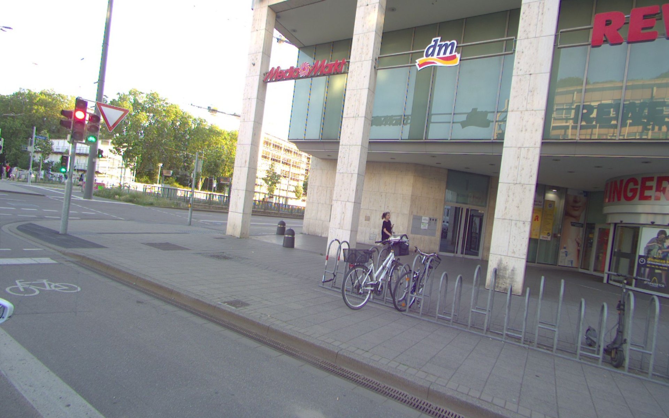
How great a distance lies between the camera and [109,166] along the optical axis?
6278 centimetres

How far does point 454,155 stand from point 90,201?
22.1m

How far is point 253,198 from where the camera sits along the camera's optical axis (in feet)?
47.1

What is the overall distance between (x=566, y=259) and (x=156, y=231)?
775 inches

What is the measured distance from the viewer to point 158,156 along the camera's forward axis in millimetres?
76020

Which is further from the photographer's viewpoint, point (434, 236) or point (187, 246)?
point (434, 236)

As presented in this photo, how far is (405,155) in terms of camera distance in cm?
1493

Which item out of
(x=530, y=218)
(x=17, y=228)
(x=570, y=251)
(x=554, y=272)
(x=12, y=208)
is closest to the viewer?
(x=530, y=218)

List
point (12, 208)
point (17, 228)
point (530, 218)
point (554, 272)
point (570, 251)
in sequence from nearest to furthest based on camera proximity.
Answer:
point (530, 218)
point (17, 228)
point (12, 208)
point (554, 272)
point (570, 251)

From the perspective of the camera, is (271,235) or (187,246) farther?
(271,235)

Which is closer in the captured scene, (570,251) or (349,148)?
(349,148)

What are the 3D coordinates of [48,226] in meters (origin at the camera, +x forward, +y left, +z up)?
(10.66, 8.92, -0.26)

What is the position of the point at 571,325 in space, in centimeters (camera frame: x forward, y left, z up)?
(656, -450, -196)

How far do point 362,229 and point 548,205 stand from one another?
975 cm

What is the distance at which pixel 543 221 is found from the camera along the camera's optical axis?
58.8 ft

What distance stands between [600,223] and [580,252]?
1745 mm

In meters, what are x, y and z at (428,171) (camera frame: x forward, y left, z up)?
(16.85, -4.55, 2.20)

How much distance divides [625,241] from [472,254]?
714cm

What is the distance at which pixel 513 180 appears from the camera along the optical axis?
890cm

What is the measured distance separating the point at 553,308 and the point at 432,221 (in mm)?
9455

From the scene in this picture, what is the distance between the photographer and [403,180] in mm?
16979

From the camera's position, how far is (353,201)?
11.4 m

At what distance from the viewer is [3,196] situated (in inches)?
680
